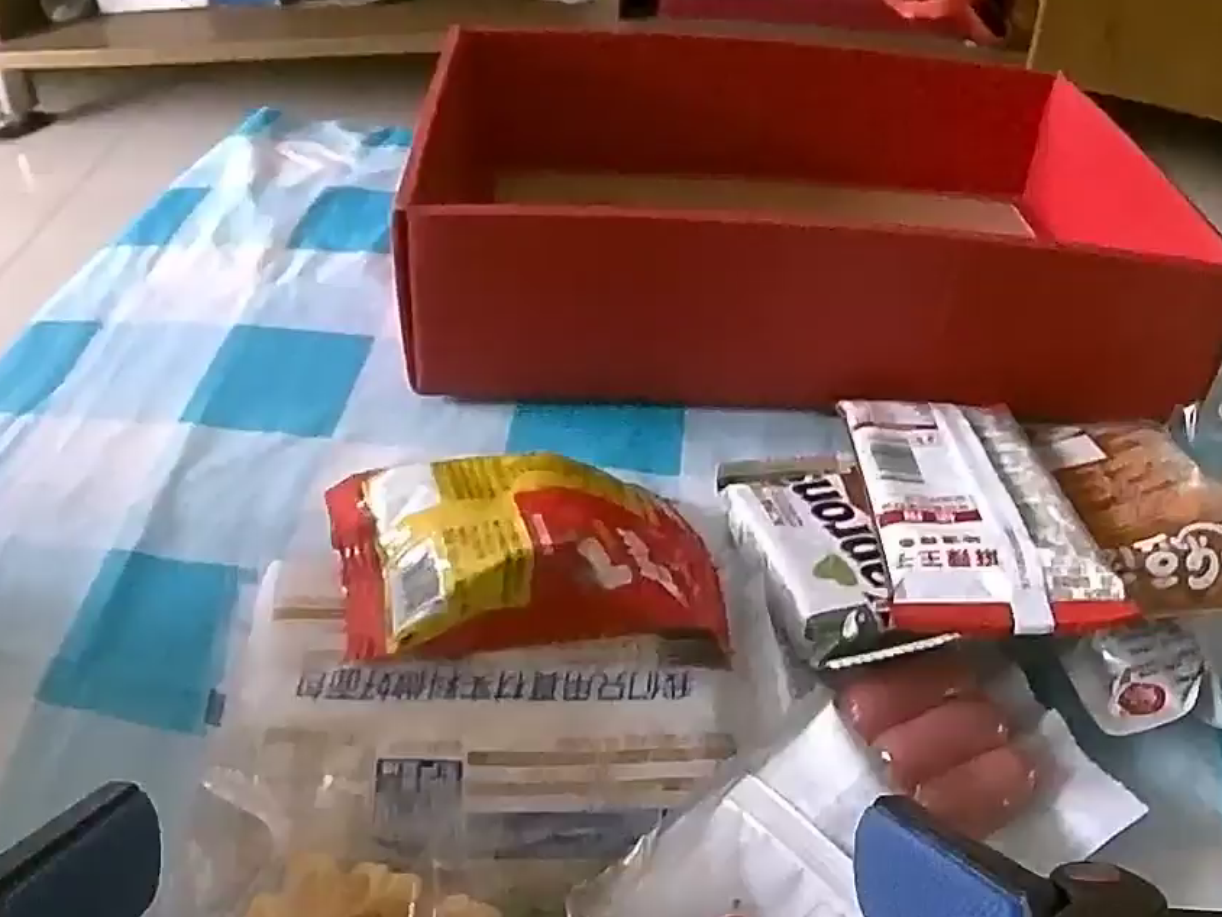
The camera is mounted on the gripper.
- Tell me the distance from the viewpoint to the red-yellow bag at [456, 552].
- 24.1 cm
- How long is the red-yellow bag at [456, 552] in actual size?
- 9.1 cm
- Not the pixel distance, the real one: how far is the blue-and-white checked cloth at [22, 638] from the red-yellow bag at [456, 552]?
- 12.9 cm
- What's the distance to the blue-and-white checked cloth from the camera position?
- 27.5 cm
